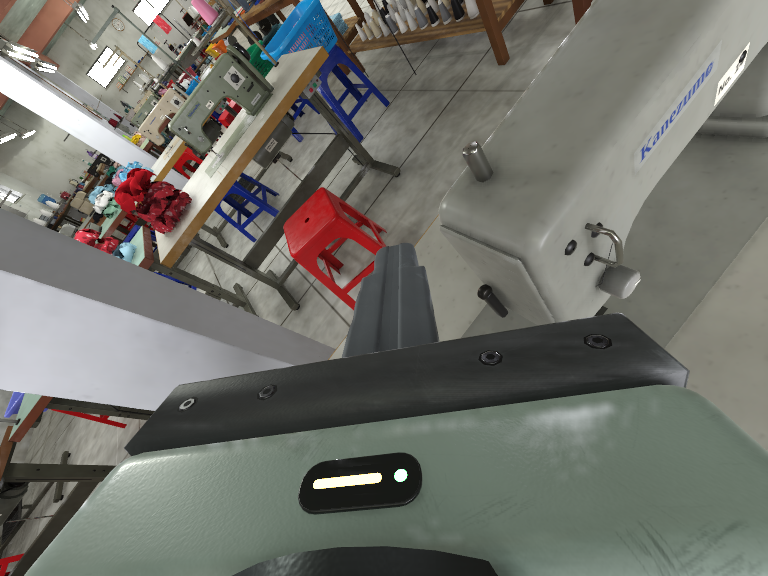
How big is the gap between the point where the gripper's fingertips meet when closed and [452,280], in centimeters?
31.6

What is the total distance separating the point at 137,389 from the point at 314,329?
1.169 m

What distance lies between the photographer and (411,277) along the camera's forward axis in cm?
13.6

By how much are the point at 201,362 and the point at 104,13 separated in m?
14.443

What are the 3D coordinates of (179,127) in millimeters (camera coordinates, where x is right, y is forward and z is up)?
(-914, 1439, 717)

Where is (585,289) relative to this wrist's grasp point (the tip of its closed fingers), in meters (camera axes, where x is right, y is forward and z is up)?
(0.147, 0.063, -0.015)

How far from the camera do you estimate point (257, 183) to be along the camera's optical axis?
271.4cm

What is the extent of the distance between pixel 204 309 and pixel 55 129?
14.306m

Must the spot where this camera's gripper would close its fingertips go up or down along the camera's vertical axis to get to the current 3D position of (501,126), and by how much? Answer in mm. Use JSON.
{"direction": "up", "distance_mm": 103}

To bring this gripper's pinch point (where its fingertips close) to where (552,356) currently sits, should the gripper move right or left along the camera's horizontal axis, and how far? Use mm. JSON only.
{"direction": "right", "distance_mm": 24}

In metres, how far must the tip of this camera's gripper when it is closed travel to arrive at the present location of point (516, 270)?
0.076

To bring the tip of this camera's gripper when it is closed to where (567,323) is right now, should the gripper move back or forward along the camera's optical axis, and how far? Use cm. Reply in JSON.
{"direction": "back", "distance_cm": 11.5}

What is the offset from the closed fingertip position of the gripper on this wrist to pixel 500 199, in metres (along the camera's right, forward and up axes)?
(0.065, 0.018, 0.042)

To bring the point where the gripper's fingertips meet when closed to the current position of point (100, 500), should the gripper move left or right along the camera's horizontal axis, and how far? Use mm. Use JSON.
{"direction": "left", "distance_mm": 59}

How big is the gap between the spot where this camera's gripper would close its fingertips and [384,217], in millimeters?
1734

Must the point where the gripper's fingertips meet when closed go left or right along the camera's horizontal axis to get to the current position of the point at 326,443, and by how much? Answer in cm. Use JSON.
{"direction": "left", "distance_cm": 1.9}

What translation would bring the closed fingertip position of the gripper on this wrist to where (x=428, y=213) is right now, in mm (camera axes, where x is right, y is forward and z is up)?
(223, 1490, 374)

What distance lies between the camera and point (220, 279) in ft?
9.335

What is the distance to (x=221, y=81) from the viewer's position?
57.08 inches

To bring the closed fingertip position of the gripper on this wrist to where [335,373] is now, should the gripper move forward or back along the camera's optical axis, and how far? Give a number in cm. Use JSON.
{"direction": "back", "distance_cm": 11.1}
